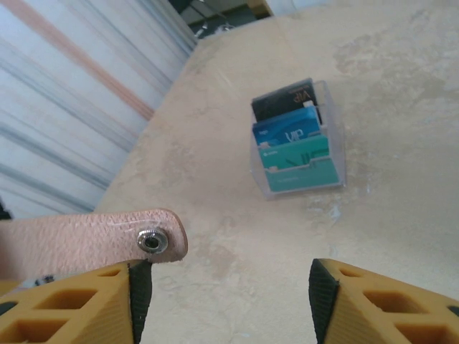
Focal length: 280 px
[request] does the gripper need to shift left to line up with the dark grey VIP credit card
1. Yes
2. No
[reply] 2. No
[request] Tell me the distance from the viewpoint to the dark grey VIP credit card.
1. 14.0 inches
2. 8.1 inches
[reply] 1. 14.0 inches
